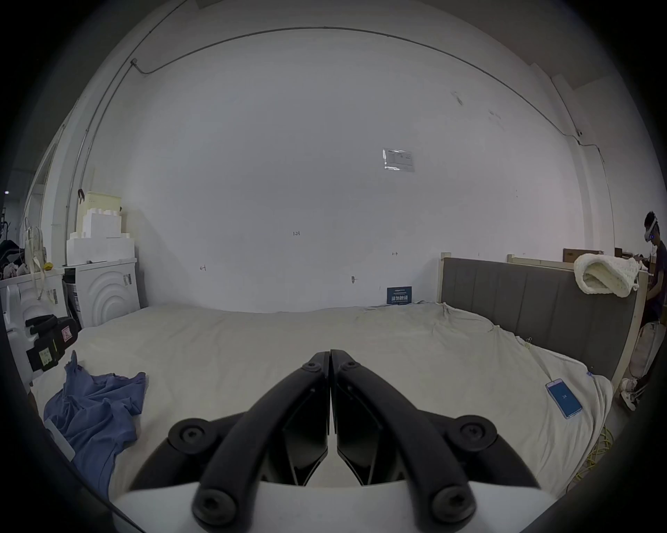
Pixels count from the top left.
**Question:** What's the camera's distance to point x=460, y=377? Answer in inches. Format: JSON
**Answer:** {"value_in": 16.8}

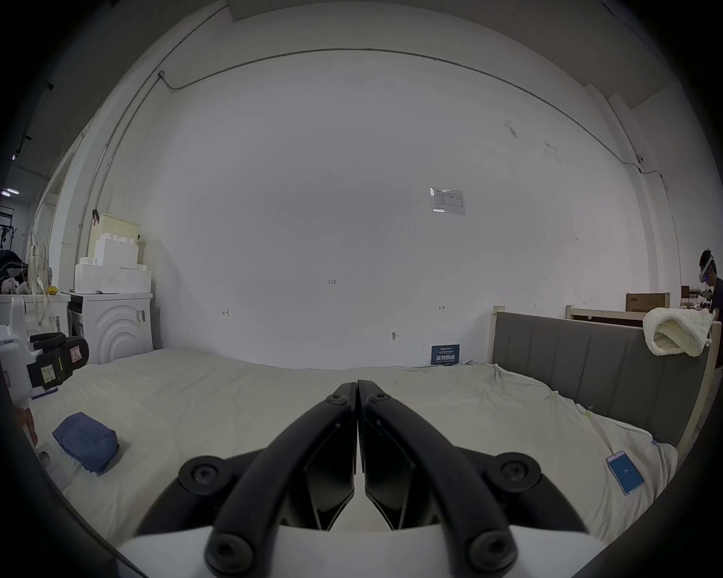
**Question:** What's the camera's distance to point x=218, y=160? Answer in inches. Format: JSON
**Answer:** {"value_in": 44.8}

